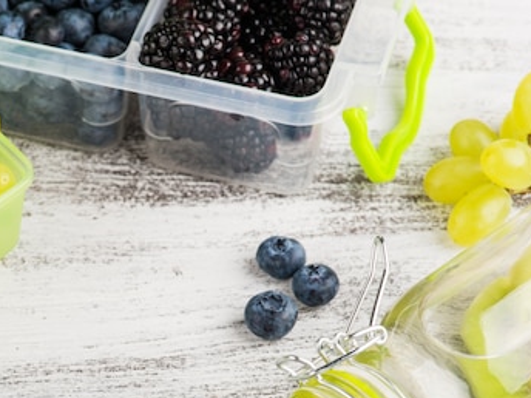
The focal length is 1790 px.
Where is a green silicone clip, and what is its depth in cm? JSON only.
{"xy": [409, 116], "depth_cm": 62.3}
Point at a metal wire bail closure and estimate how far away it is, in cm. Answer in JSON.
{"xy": [351, 347], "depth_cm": 53.7}
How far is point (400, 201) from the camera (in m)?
0.617
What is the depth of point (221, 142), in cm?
60.8
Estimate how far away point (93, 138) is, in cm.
62.6
